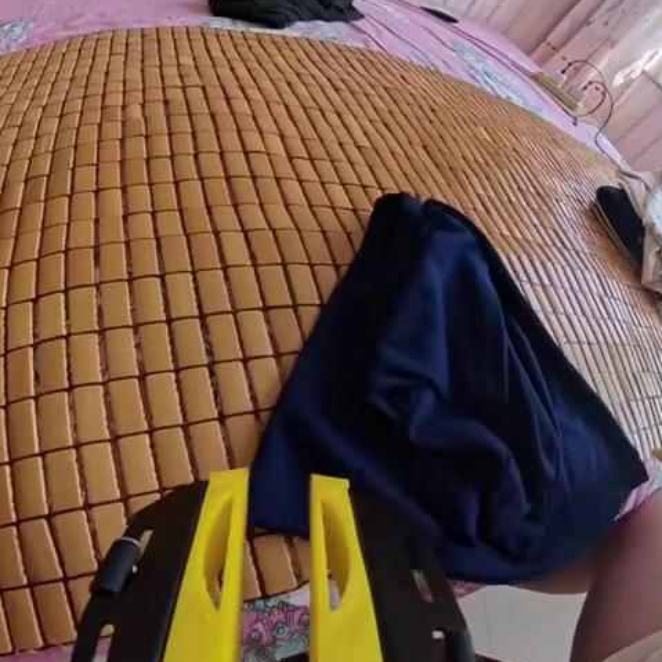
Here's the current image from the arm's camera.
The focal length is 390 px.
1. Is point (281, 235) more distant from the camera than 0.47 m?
no
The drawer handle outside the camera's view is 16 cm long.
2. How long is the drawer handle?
The drawer handle is 16 cm long.
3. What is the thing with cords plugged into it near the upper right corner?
A power strip
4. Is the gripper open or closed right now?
It's open
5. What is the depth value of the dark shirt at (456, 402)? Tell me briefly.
The distance between the lens and the dark shirt at (456, 402) is 0.301 m.
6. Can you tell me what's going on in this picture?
A gripper with yellow fingers is reaching toward a dark blue piece of clothing lying on a brown tiled mat spread over a pink patterned bed.
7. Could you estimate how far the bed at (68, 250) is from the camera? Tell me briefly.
In this image, the depth of the bed at (68, 250) is roughly 0.264 m.
